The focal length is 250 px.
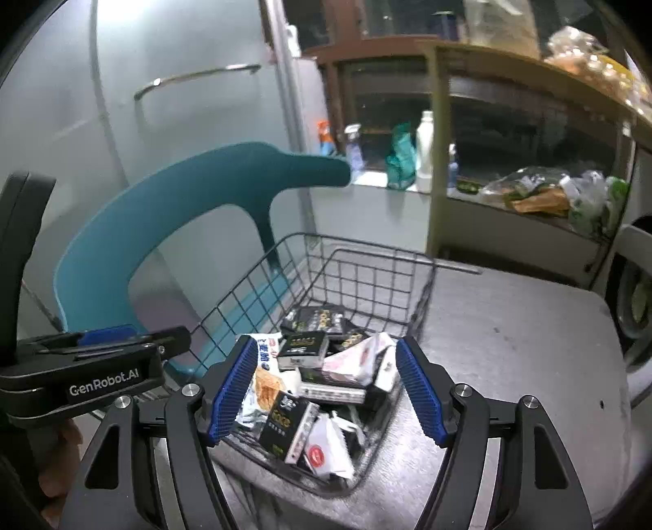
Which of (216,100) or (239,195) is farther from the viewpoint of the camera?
(216,100)

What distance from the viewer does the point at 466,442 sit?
4.9 cm

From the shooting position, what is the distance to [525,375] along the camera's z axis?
22.3 cm

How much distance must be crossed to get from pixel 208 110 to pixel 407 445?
0.809 m

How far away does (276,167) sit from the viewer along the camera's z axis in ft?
1.327

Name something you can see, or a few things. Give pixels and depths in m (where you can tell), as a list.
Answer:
- teal chair (163, 204): 0.309 m
- black wire basket (424, 294)
- grey table (508, 346): 0.262 m

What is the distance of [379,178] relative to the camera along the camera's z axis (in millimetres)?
915

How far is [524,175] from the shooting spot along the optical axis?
25.26 inches

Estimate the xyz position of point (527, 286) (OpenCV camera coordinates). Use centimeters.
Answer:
(35.9, 2.5, 33.3)

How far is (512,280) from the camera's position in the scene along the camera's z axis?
352 mm

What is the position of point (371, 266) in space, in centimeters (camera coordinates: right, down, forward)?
(8.1, -0.9, 41.9)

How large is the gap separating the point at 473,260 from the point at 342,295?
684 mm

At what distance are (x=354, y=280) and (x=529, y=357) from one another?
0.288m

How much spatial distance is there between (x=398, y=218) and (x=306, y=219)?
404 millimetres

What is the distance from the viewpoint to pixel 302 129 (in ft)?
2.756

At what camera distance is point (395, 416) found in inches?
9.10

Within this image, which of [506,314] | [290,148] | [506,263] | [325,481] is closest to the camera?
[325,481]

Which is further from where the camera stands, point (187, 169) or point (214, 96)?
point (214, 96)
